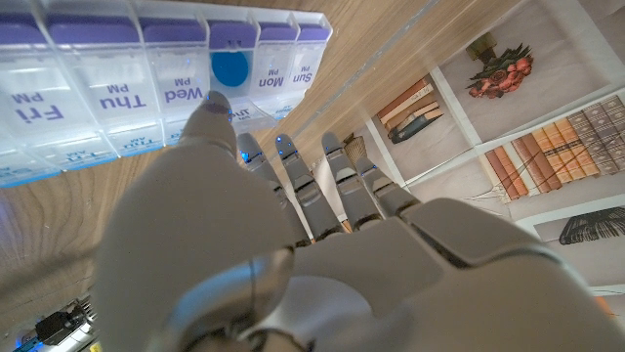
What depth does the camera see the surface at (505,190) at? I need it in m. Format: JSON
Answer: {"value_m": 0.438}
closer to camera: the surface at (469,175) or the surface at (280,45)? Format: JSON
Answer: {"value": "surface at (280,45)"}
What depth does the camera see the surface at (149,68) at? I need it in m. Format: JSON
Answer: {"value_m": 0.116}
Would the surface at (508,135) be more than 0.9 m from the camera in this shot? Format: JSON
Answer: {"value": false}
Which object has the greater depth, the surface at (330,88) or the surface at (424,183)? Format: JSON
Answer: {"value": "surface at (424,183)"}
